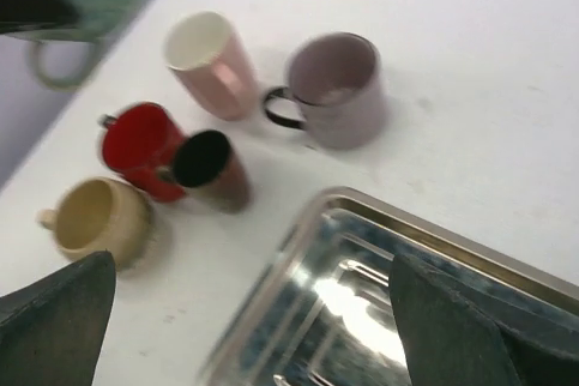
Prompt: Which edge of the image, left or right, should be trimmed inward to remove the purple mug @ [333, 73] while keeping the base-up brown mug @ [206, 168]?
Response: right

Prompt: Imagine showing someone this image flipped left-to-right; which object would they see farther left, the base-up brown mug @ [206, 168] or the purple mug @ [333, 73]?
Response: the purple mug

